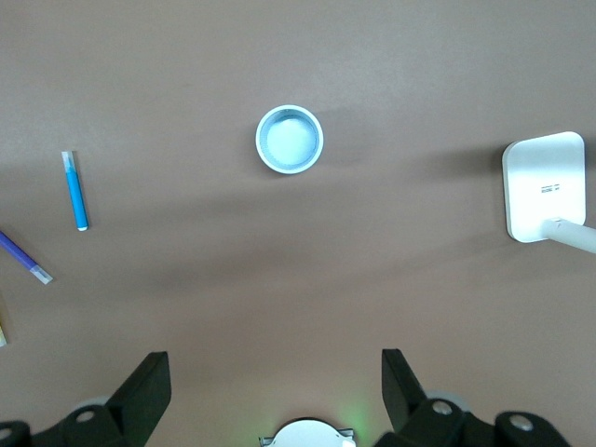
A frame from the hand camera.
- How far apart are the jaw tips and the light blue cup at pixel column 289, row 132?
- 43.5 cm.
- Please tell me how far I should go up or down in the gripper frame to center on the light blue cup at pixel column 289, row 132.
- Up: 15.4 cm.
